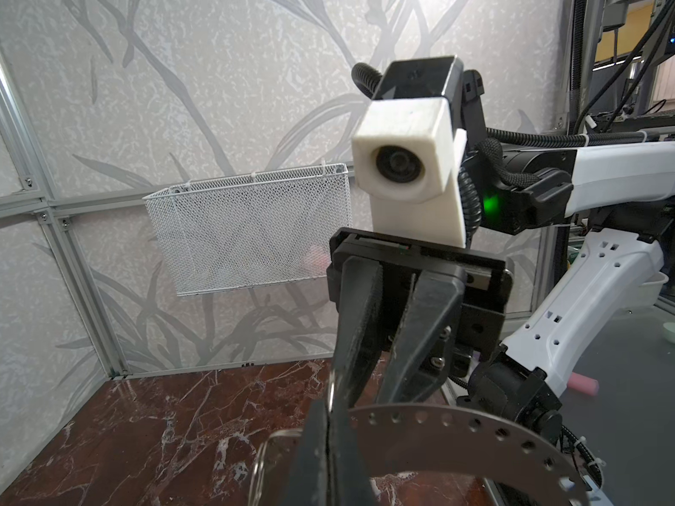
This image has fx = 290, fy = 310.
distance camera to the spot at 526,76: 0.54 meters.
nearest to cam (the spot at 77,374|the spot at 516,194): The spot at 516,194.
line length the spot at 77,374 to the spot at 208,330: 0.27 meters.
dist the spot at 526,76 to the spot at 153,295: 0.88 meters.
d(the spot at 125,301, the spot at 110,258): 0.10 meters.
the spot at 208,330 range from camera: 0.68 meters.
